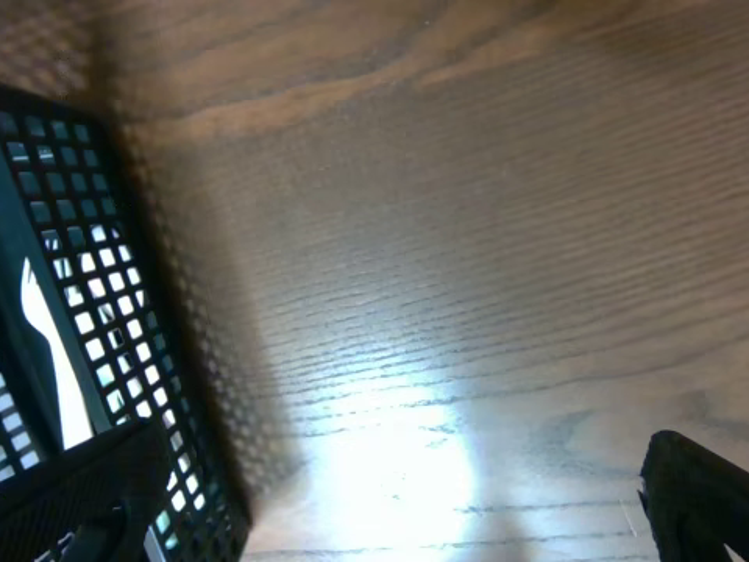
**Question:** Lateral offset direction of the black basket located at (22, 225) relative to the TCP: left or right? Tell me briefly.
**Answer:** Left!

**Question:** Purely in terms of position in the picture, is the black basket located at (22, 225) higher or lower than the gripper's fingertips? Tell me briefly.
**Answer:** In the picture, the black basket located at (22, 225) appears higher than the gripper's fingertips.

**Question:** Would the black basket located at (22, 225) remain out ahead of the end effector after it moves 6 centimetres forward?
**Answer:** Yes.

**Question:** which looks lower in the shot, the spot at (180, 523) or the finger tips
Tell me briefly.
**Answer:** In the shot, the spot at (180, 523) appears lower than the finger tips.

